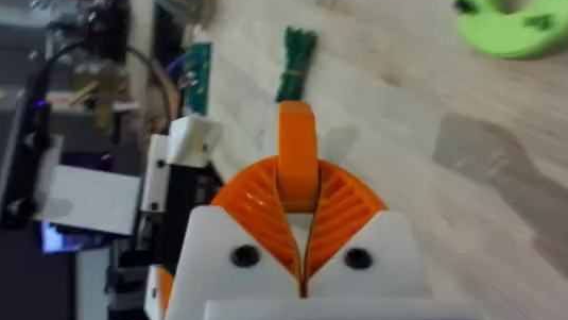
Tell me by how much point column 104, row 114 is farther from the camera than point column 176, row 245. I need it in centimetres.
Answer: 252.8
what is distance between point column 423, row 12 and point column 104, row 114
I need it in centimetres.
Answer: 295.9
Depth of point column 392, row 307 from the viewer? I need it in centimetres.
Answer: 11.1
Find the distance between point column 392, row 307 and point column 176, row 305. I need it in centimetres.
Answer: 6.5
How far does point column 349, row 49 sit from point column 176, row 245? I need it in centimetres.
Answer: 26.5
Give the depth of point column 176, row 305 relative to the camera. I need it in centimetres.
Answer: 12.2
